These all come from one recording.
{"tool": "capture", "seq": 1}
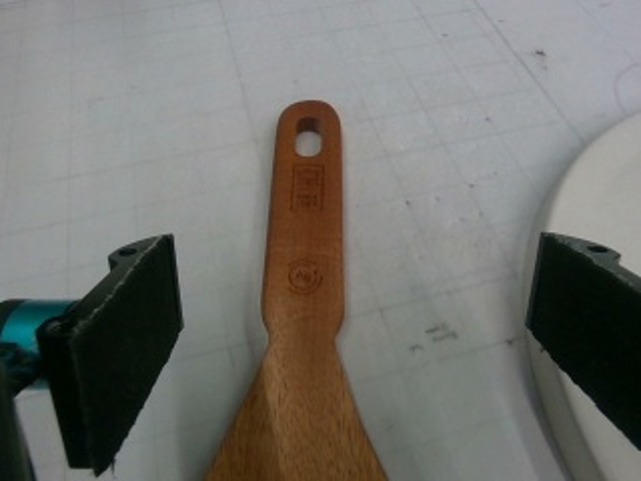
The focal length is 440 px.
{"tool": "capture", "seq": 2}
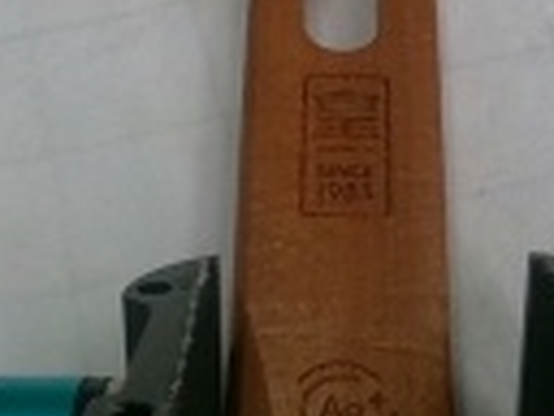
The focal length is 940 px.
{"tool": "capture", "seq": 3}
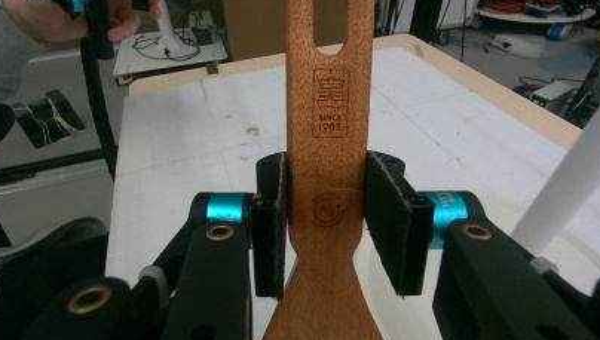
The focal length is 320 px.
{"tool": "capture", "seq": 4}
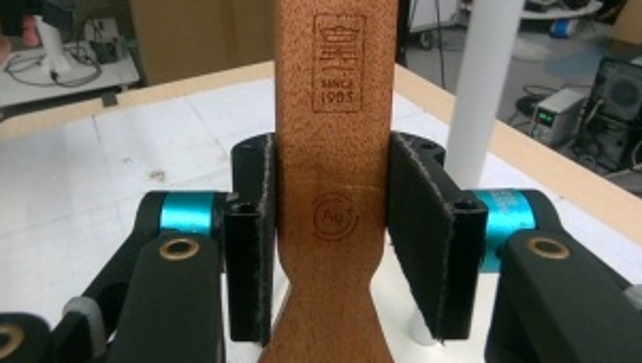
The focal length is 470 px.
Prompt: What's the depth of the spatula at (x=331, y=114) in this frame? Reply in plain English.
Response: Looking through the camera, the spatula at (x=331, y=114) is about 3.7 in away.

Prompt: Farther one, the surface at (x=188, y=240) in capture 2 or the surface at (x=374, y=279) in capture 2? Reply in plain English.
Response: Between the surface at (x=188, y=240) in capture 2 and the surface at (x=374, y=279) in capture 2, the more distant from the lens is the surface at (x=188, y=240) in capture 2.

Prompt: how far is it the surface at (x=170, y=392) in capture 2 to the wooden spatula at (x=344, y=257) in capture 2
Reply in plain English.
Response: The wooden spatula at (x=344, y=257) in capture 2 lies at a distance from the surface at (x=170, y=392) in capture 2 of about 1.2 in.

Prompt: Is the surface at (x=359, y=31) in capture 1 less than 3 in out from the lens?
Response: No

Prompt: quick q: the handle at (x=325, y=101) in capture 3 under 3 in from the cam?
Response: No

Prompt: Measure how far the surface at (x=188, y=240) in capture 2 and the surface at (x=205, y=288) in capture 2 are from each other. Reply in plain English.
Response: Going straight from the surface at (x=188, y=240) in capture 2 to the surface at (x=205, y=288) in capture 2 covers 1.0 in.

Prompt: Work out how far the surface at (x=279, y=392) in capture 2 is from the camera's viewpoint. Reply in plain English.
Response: The camera sees the surface at (x=279, y=392) in capture 2 at a depth of 3.5 in.

